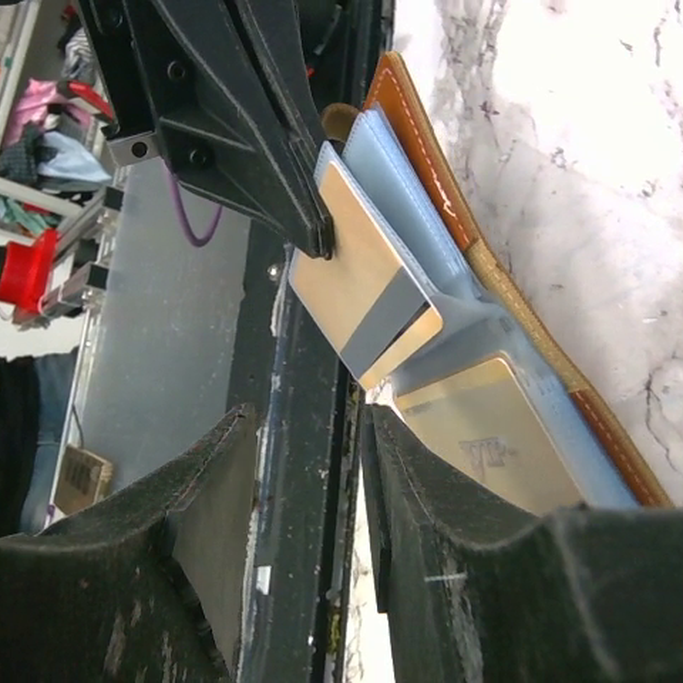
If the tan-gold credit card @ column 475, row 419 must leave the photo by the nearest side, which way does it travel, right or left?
right
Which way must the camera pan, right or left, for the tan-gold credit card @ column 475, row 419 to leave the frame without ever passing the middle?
left
